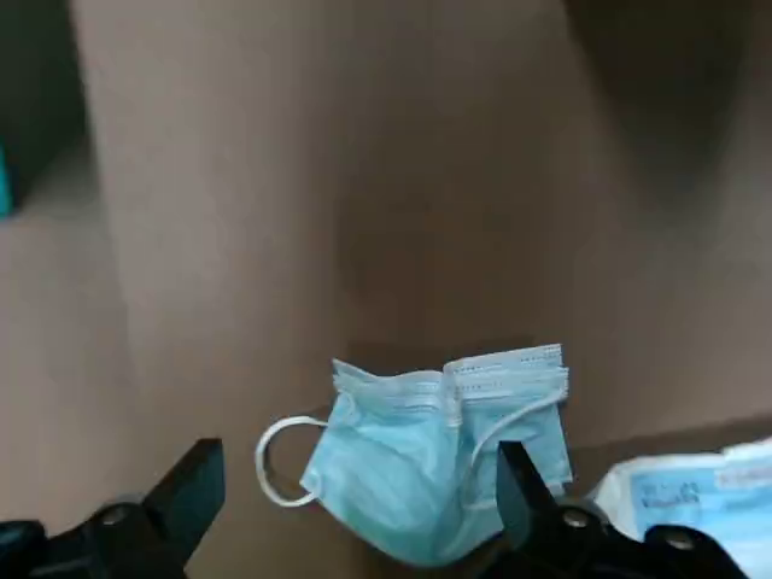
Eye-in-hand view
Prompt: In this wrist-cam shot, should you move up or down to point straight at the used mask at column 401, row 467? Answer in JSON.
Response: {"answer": "down"}

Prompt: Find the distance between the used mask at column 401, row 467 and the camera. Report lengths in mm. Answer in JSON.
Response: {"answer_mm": 233}

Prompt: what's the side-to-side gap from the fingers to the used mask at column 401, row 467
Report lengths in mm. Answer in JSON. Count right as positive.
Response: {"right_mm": 13}

